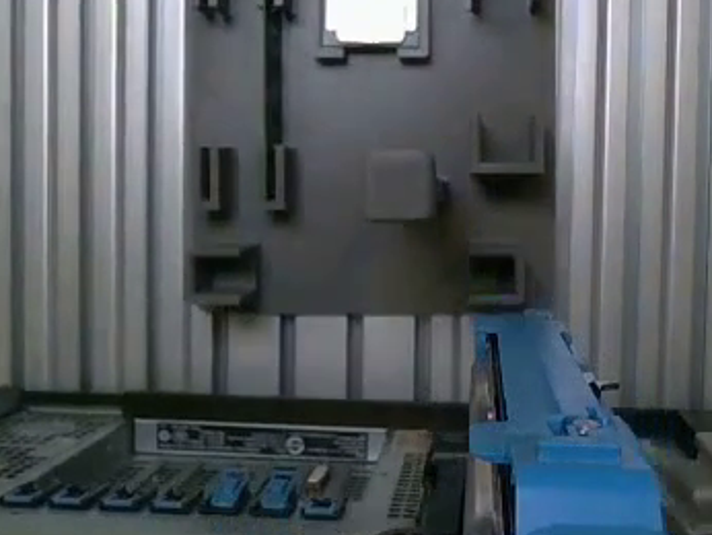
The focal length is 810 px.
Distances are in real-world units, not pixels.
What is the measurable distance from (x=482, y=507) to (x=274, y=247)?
367mm

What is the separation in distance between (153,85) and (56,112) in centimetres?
5.9

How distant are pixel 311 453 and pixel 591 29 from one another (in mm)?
286

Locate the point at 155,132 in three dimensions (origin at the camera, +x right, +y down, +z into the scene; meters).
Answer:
(-0.114, -0.078, 0.483)

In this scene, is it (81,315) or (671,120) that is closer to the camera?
(671,120)

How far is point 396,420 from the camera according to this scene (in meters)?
0.455

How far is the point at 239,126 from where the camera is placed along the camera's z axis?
468 mm

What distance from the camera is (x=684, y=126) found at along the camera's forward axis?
1.431ft

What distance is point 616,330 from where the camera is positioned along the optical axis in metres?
0.450

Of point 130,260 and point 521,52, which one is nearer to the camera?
point 521,52

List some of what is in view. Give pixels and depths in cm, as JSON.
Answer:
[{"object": "disk", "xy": [562, 521], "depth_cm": 9.8}]

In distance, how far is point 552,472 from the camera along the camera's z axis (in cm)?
10.2

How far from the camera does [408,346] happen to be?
0.469m

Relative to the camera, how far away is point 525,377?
14.9cm

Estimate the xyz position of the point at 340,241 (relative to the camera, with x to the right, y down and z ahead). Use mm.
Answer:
(-8, -15, 464)

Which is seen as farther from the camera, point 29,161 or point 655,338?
point 29,161

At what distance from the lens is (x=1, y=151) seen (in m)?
0.497

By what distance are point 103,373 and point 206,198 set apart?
12.5 cm
